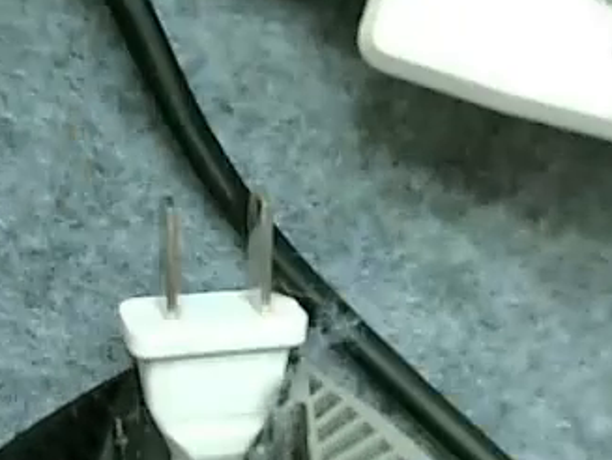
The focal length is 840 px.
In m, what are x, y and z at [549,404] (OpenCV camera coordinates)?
(0.034, 0.025, 0.124)

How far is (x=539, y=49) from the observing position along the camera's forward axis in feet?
0.316

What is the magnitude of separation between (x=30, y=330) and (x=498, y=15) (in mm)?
78

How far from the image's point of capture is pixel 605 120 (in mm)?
97

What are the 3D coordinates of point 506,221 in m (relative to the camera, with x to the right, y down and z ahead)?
(0.027, -0.001, 0.121)

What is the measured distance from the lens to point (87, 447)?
0.106 m

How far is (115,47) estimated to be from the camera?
0.118 m

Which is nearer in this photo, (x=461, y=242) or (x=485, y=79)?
(x=485, y=79)

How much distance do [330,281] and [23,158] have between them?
4.8 centimetres

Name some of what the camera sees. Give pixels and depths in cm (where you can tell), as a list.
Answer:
- white two-prong plug [212,352]: 10.8 cm
- black cable [208,163]

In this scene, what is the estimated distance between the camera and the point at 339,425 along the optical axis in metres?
0.112

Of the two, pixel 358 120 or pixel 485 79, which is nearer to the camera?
pixel 485 79

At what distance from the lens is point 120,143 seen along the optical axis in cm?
12.0

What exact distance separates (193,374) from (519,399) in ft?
0.155

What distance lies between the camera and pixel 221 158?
4.67 inches

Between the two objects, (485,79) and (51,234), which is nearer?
(485,79)

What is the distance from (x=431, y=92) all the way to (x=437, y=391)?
1.66 inches

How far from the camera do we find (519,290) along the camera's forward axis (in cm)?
12.3
